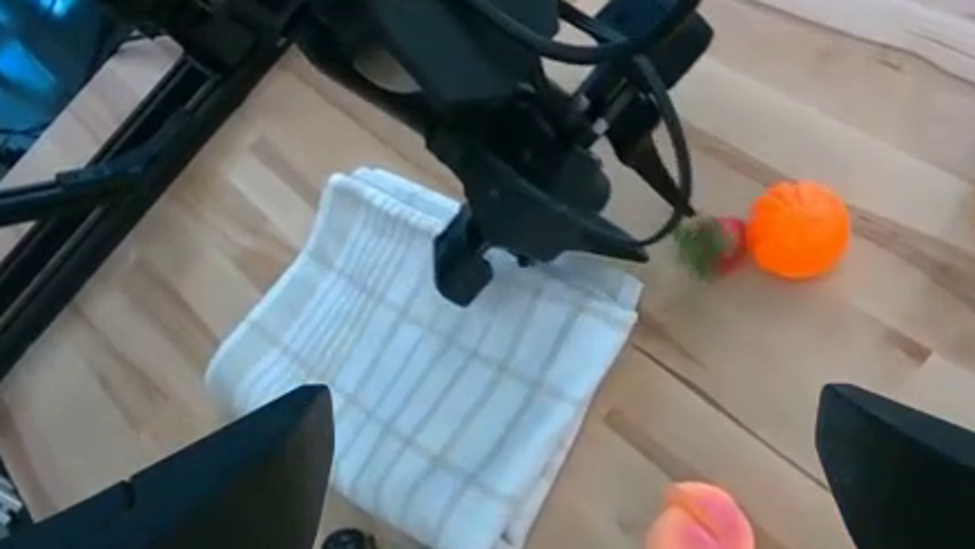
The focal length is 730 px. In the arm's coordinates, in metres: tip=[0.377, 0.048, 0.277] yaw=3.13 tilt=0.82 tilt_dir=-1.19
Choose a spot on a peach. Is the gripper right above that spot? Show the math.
Peach: pixel (701, 532)
Where the gripper would land: (772, 532)
Error right in the picture ≈ -0.027 m
Error up in the picture ≈ -0.001 m
Picture right, in the arm's axes = (cos(yaw), sin(yaw)) = (cos(3.13), sin(3.13)) = (-1.000, 0.012)
Picture up, in the arm's axes = (-sin(yaw), cos(yaw)) = (-0.012, -1.000)
Move = error right · picture right + error up · picture up = -0.027 · (-1.000, 0.012) + (-0.001) · (-0.012, -1.000) = (0.027, 0.001) m
New position = tip + move = (0.377, 0.048) + (0.027, 0.001) = (0.404, 0.049) m
Length of the move = √(0.027² + 0.001²) = 0.027 m
Lined up (within 0.02 m)? 0.027 ≥ 0.02, so no
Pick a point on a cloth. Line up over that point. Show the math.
Cloth: pixel (465, 384)
Where the gripper would land: (772, 532)
Error right in the picture ≈ -0.154 m
Error up in the picture ≈ 0.080 m
Picture right, in the arm's axes = (cos(yaw), sin(yaw)) = (cos(3.13), sin(3.13)) = (-1.000, 0.012)
Picture up, in the arm's axes = (-sin(yaw), cos(yaw)) = (-0.012, -1.000)
Move = error right · picture right + error up · picture up = -0.154 · (-1.000, 0.012) + 0.080 · (-0.012, -1.000) = (0.153, -0.082) m
New position = tip + move = (0.377, 0.048) + (0.153, -0.082) = (0.530, -0.034) m
Length of the move = √(0.153² + (-0.082)²) = 0.174 m
Lined up already (within 0.02 m)? 0.174 ≥ 0.02, so no
